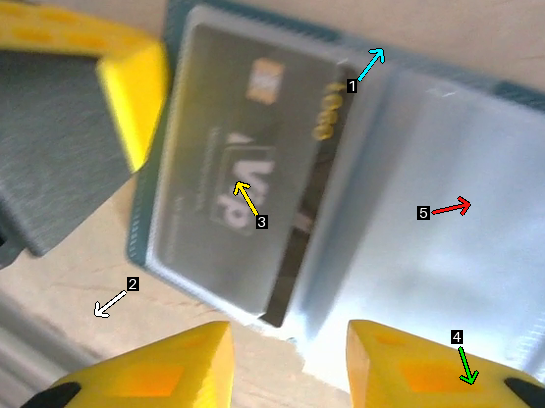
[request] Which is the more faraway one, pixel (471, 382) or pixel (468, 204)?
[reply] pixel (468, 204)
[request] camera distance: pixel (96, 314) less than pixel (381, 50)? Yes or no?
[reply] no
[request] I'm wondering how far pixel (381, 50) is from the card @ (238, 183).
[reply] ~0.058 m
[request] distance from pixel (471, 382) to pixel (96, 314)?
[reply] ~0.170 m
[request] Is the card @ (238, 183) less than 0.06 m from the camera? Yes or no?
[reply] no
